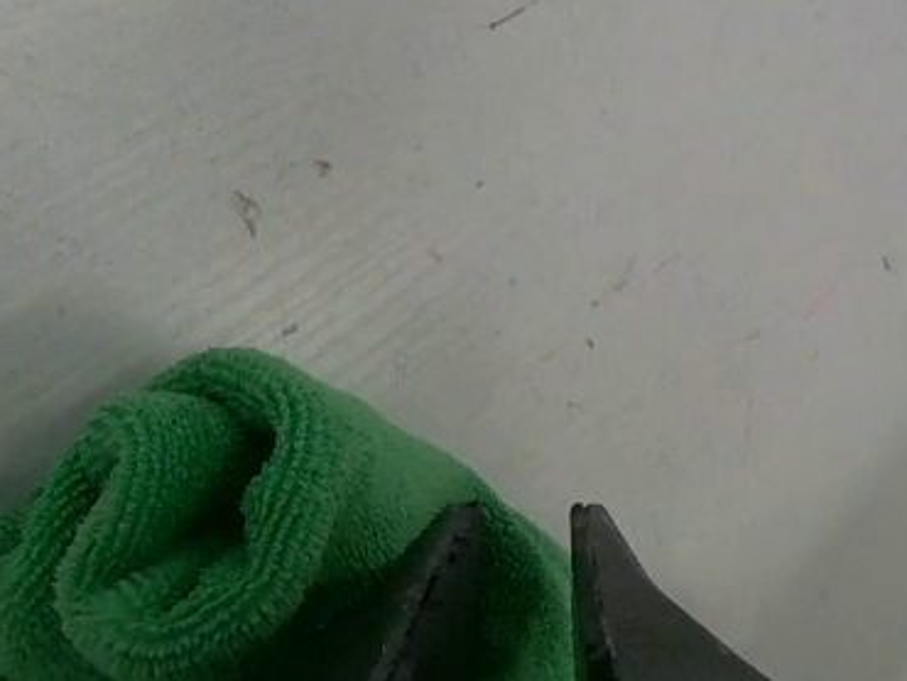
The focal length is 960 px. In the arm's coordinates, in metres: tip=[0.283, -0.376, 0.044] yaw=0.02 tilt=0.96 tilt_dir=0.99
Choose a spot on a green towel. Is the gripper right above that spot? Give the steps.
Green towel: pixel (234, 496)
Spot straight below the gripper: (504, 508)
Gap right in the image ≈ -0.041 m
Gap up in the image ≈ 0.007 m
Image right, in the arm's axes = (cos(yaw), sin(yaw)) = (cos(0.02), sin(0.02)) = (1.000, 0.020)
Image up, in the arm's axes = (-sin(yaw), cos(yaw)) = (-0.020, 1.000)
Move = gap right × image right + gap up × image up = -0.041 × (1.000, 0.020) + 0.007 × (-0.020, 1.000) = (-0.041, 0.006) m
Target = tip + move = (0.283, -0.376) + (-0.041, 0.006) = (0.242, -0.370) m
Distance to move = √((-0.041)² + 0.006²) = 0.041 m
Lined up (within 0.02 m)? 0.041 ≥ 0.02, so no
